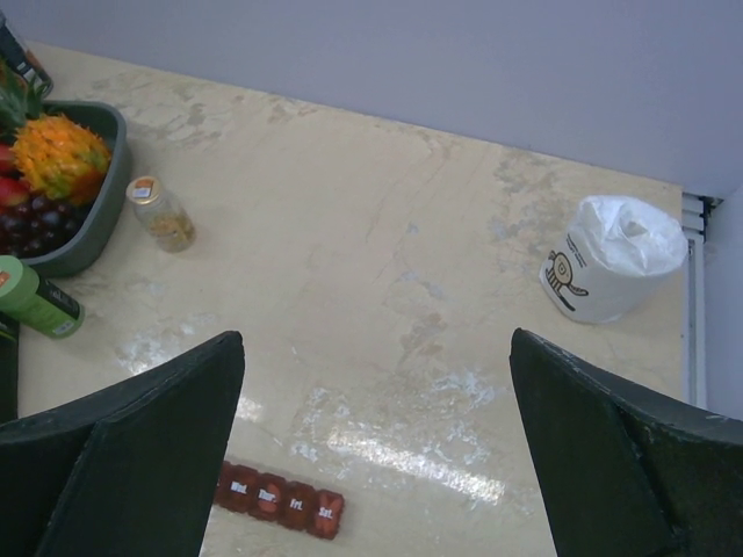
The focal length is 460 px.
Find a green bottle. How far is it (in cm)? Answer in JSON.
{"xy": [31, 301], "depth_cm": 45.5}
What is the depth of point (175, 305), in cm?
53.8
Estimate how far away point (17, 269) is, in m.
0.438
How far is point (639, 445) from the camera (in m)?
0.076
